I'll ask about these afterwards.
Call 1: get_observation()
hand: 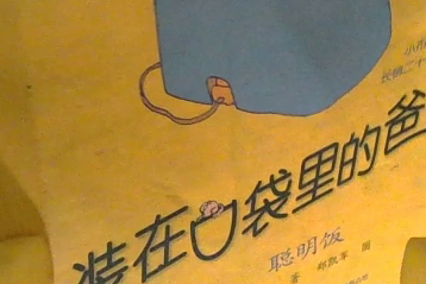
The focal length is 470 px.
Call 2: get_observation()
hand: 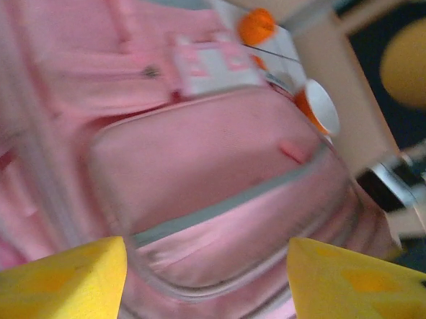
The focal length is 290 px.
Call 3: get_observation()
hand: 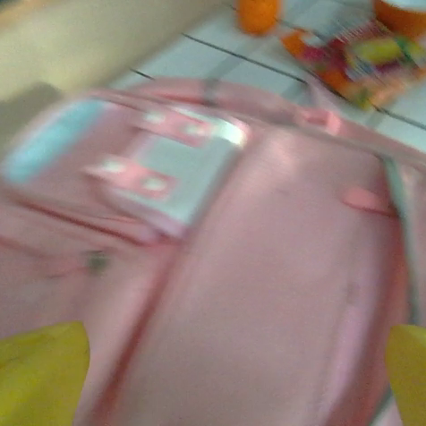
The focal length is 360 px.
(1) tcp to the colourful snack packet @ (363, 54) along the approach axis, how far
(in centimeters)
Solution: Estimated 36.6 centimeters.
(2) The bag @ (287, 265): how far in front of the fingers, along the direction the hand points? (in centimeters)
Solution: About 9.6 centimeters along the axis.
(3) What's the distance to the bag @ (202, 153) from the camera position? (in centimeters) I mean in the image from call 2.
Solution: It's 24.1 centimeters away.
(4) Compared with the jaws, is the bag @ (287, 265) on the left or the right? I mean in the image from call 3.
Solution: right
